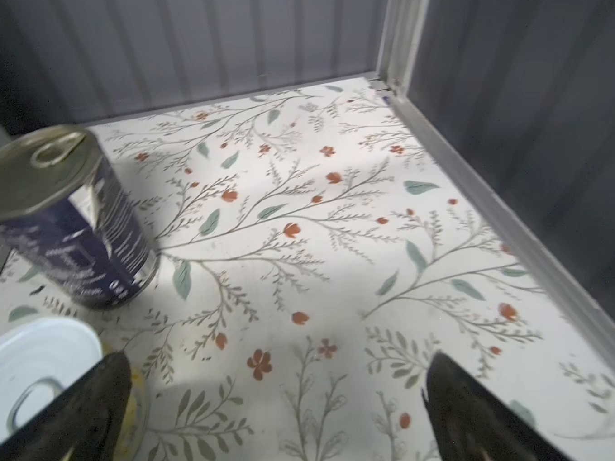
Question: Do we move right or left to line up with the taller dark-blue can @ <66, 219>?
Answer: Left

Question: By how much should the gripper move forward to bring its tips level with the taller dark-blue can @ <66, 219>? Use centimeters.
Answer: 8.8 centimeters

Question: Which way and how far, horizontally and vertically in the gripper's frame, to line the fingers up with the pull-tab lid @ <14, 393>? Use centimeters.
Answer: 12.5 centimeters left, 5.7 centimeters down

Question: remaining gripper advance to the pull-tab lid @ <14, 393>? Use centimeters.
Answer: 3.0 centimeters

